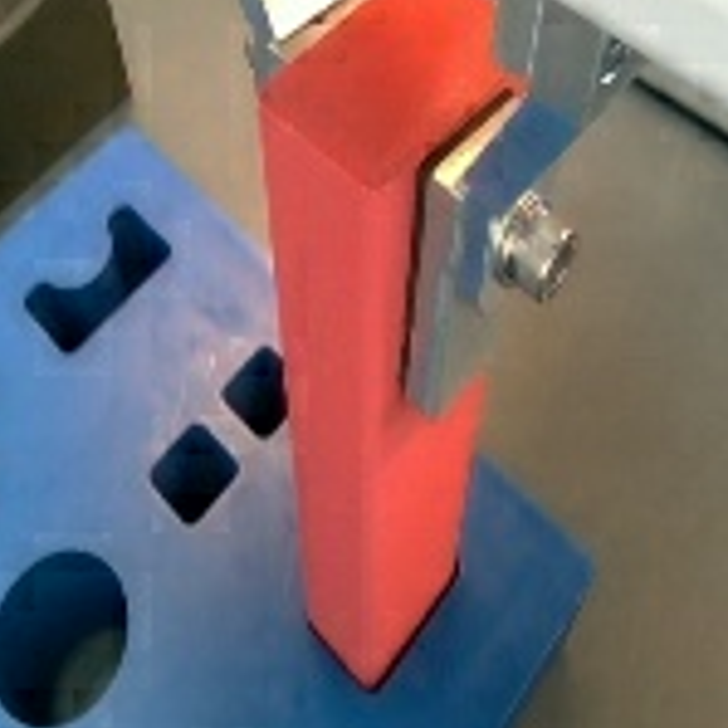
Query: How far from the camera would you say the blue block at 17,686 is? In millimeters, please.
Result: 233 millimeters
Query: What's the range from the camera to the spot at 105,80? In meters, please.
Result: 0.387 meters
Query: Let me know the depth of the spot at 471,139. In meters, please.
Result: 0.122 meters
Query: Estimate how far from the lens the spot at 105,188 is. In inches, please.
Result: 11.9 inches
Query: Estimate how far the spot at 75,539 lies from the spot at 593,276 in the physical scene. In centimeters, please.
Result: 23.1 centimeters
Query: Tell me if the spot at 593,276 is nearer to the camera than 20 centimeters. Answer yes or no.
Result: no
